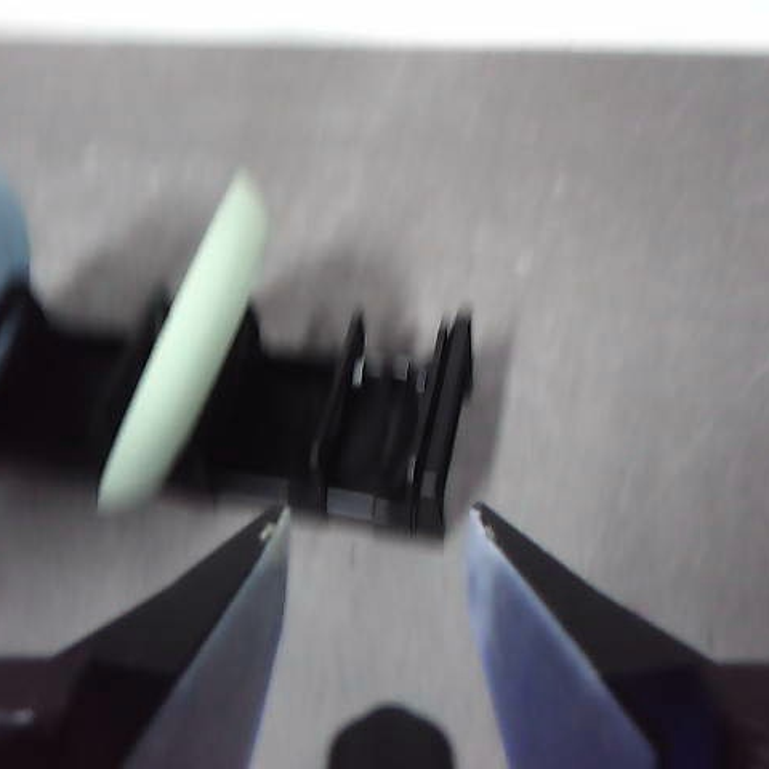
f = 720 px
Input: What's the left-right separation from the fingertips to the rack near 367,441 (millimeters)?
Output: Left 7 mm
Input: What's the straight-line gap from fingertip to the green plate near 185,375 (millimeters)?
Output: 207 mm
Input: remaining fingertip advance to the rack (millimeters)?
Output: 298 mm
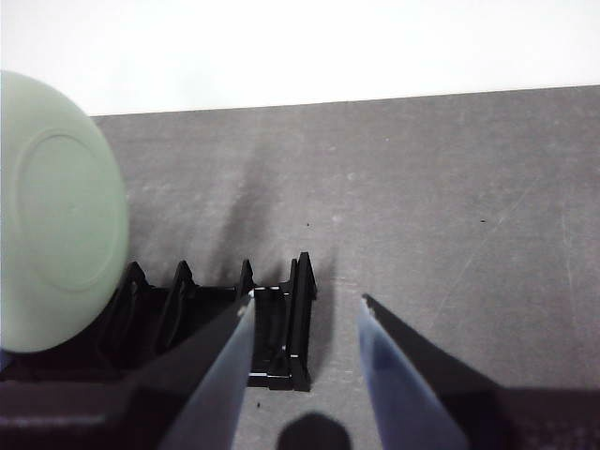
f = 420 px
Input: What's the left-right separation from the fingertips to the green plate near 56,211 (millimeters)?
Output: Left 179 mm
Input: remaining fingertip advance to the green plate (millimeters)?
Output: 171 mm
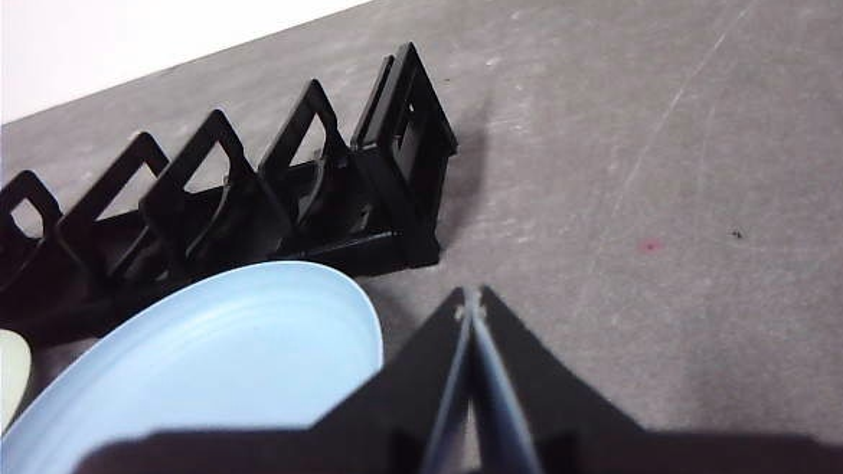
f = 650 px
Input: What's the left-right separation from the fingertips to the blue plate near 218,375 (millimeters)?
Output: Left 125 mm
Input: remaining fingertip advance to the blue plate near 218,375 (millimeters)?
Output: 149 mm
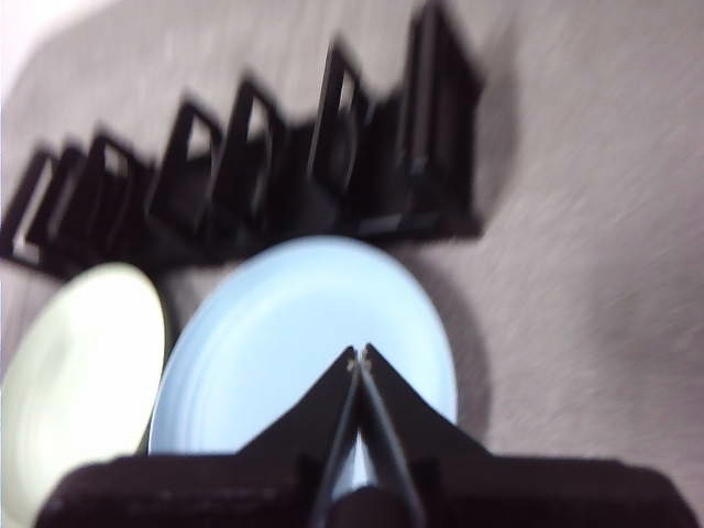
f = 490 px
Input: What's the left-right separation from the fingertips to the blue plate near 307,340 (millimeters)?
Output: Left 32 mm
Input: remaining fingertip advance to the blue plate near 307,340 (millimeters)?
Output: 152 mm
